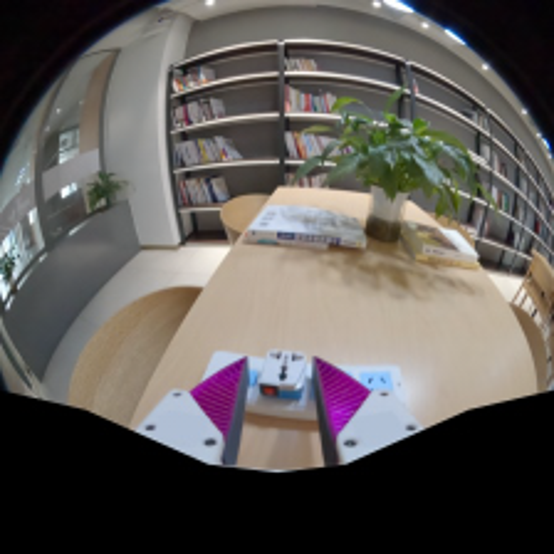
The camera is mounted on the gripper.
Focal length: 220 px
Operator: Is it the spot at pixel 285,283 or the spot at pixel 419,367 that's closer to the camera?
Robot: spot at pixel 419,367
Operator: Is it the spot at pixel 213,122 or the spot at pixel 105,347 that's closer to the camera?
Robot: spot at pixel 105,347
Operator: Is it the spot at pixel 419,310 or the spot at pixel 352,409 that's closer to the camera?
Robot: spot at pixel 352,409
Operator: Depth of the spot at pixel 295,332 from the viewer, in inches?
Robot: 10.6
